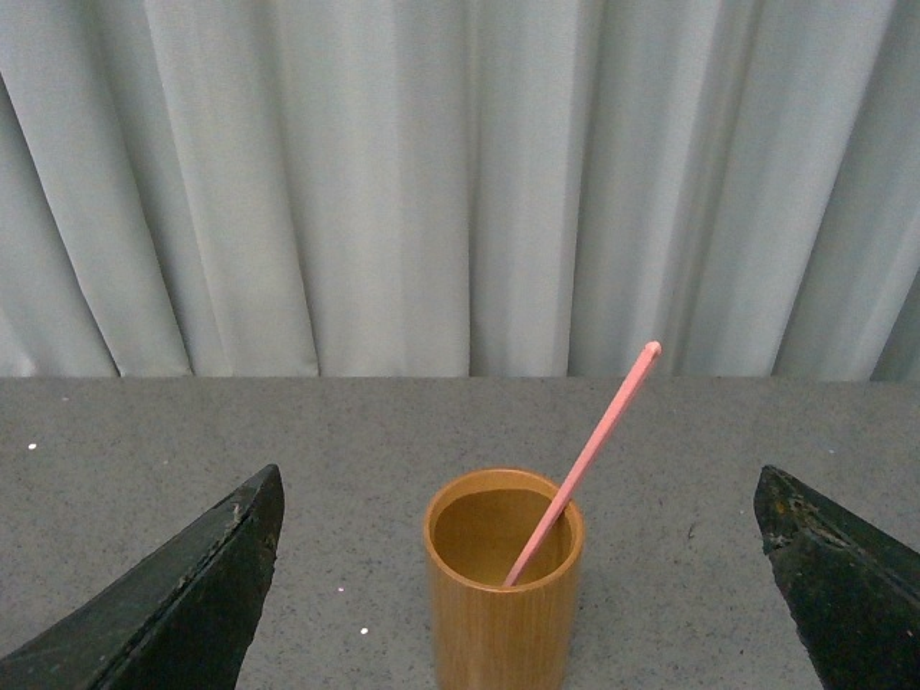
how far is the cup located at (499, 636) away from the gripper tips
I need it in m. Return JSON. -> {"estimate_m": 0.212}
